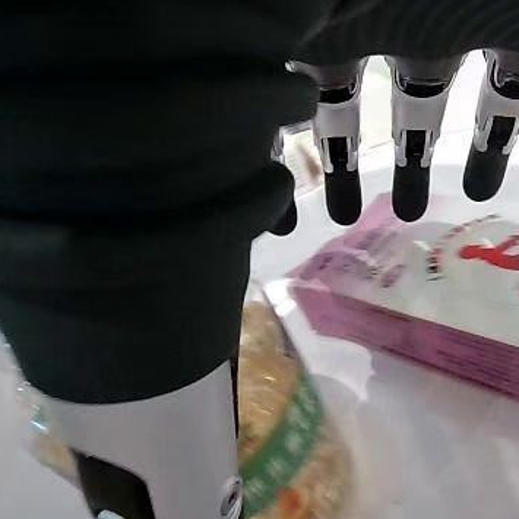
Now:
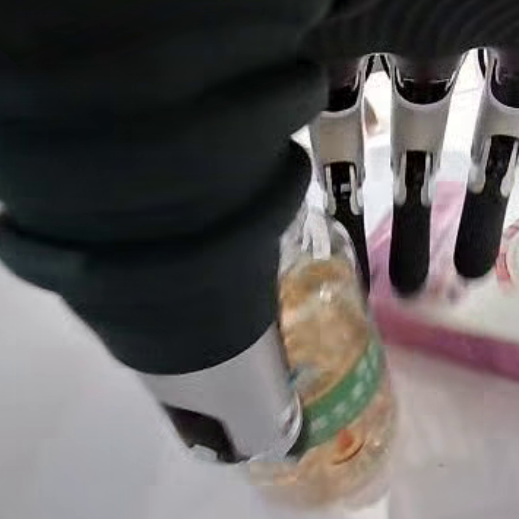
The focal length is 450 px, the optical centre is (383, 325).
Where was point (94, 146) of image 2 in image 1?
on the gripper
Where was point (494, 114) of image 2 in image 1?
moved
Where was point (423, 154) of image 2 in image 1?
moved
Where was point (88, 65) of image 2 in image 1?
on the gripper
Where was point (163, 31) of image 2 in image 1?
on the gripper
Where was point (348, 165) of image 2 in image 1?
moved
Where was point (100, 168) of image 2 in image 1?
on the gripper
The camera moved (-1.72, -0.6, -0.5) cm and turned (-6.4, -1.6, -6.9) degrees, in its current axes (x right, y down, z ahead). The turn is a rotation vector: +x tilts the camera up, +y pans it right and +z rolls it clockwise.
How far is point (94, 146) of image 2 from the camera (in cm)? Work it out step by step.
In image 1: it moves with the camera, so can't triangulate
Estimated depth: about 4.4 cm
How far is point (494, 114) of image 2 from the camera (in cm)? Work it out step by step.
In image 1: it moved, so can't triangulate
Estimated depth: about 12.1 cm
